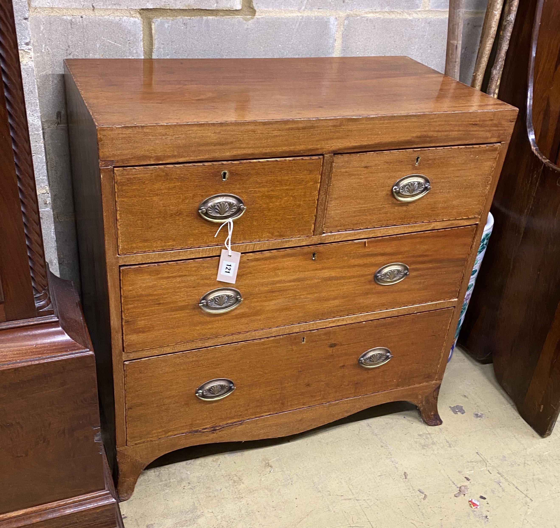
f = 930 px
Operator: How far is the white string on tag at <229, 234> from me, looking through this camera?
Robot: The camera is 1.73 m from the white string on tag at <229, 234>.
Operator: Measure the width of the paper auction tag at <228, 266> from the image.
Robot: Probably around 0.04 m.
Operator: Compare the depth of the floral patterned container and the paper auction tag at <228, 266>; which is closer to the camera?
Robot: I'd say the paper auction tag.
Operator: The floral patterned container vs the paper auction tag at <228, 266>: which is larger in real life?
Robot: Larger one: the floral patterned container.
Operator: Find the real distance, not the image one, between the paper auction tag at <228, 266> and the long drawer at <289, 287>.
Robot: I'd say 0.15 m.
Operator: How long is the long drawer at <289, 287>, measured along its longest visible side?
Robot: I make the long drawer at <289, 287> about 0.69 m.
